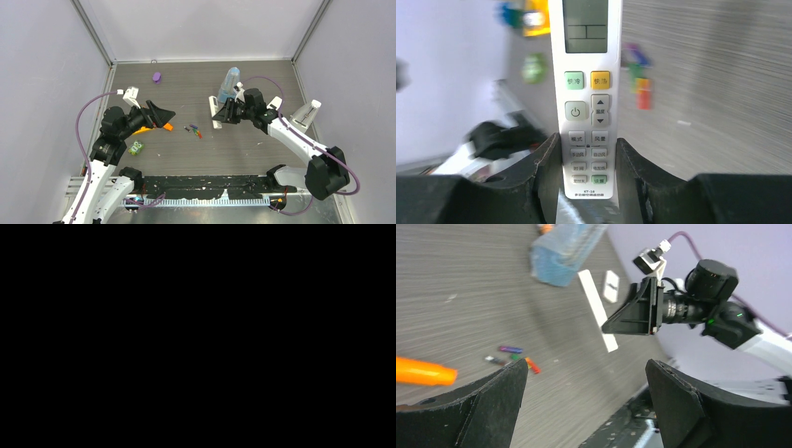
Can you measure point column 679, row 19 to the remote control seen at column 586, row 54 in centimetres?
19.5 cm.
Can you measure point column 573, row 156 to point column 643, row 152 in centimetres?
19.7 cm.
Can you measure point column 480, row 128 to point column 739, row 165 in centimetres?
49.0 cm.
